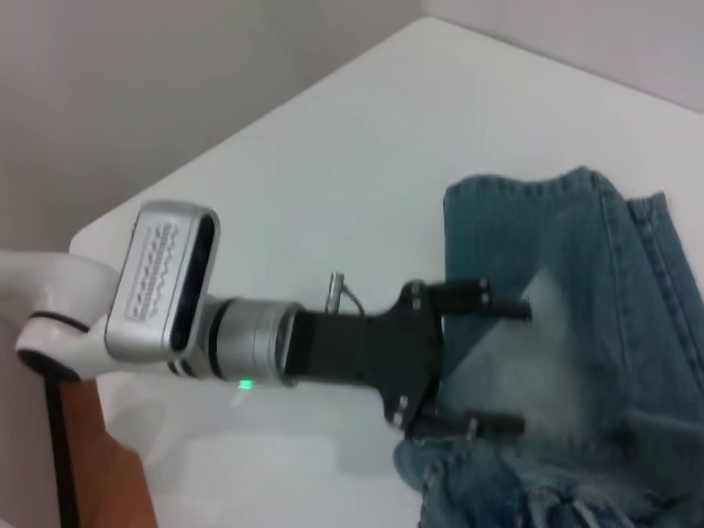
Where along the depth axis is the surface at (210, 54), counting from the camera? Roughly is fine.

~46 inches

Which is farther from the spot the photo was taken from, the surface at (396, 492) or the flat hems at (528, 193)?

The flat hems at (528, 193)

